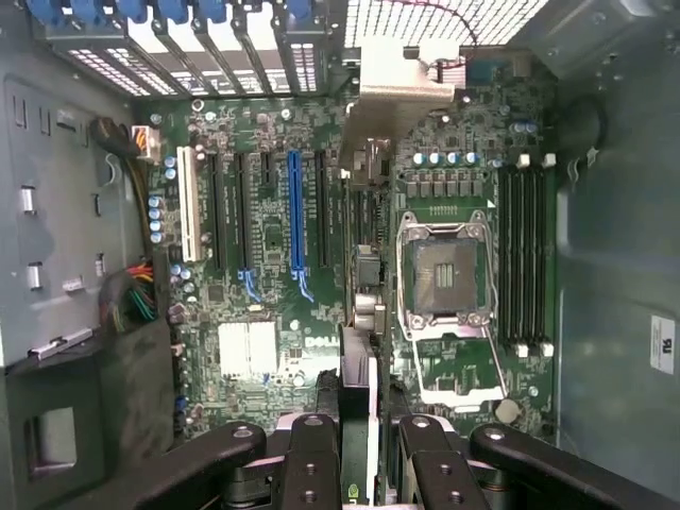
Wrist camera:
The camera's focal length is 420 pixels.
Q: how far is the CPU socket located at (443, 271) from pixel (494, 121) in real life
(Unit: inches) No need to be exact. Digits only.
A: 5
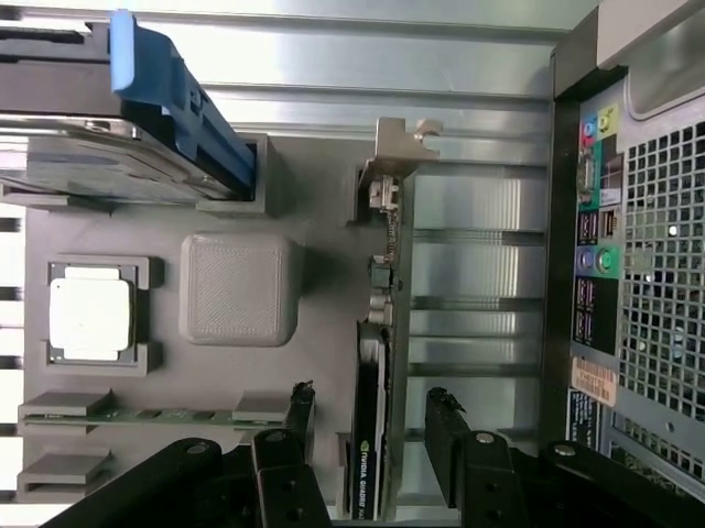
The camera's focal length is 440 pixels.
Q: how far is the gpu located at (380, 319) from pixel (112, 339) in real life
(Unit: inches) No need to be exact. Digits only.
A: 6
